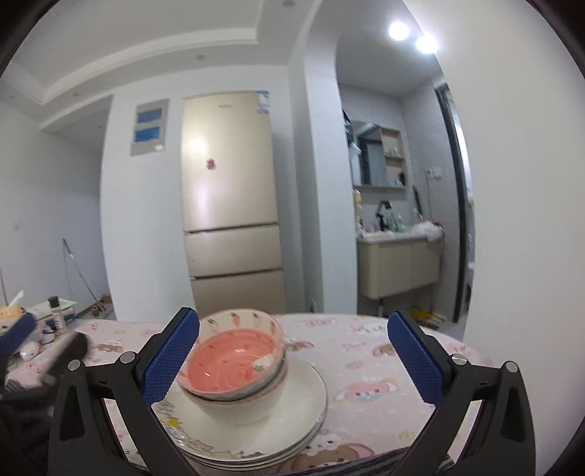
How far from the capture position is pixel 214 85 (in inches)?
59.07

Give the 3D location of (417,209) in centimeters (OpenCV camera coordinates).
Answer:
(121.8, -34.2, 191.7)

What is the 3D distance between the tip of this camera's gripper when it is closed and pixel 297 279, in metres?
1.696

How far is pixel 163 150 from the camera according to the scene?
147.1cm

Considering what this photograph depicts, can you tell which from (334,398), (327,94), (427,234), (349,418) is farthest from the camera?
(427,234)

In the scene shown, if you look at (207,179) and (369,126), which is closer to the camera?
(207,179)

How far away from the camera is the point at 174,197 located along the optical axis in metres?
1.532

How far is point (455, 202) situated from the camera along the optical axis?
149.4 centimetres

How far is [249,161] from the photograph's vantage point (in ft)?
3.755

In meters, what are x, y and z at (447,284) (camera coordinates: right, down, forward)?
(1.400, 0.359, 1.645)

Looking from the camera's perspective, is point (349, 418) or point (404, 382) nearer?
point (349, 418)

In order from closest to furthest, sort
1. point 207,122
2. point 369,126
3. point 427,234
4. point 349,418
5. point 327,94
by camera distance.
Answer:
1. point 349,418
2. point 207,122
3. point 327,94
4. point 427,234
5. point 369,126

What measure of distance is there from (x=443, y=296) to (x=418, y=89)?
6.673 feet

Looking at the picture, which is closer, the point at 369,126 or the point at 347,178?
the point at 347,178

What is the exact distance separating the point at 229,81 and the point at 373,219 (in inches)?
69.86

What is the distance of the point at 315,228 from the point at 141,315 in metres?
1.602

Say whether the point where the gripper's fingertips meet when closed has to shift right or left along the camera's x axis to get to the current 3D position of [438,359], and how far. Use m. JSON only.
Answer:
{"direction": "right", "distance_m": 0.053}

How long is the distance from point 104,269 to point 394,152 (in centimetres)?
425.0

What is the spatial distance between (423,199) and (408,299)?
1012mm

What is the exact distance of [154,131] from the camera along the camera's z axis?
1430mm

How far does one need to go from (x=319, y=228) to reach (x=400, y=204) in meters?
1.073

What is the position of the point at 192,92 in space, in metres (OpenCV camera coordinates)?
(-0.854, -1.302, 1.466)

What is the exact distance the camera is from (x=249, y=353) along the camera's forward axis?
0.244 metres

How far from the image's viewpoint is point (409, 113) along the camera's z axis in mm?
1815

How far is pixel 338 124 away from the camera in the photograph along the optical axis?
4.292 feet

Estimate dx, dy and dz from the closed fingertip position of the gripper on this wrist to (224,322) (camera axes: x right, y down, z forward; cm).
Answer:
(-8.2, 5.7, 12.3)

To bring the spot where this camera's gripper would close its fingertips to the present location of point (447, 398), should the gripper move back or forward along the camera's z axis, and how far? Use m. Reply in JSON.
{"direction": "back", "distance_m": 0.087}
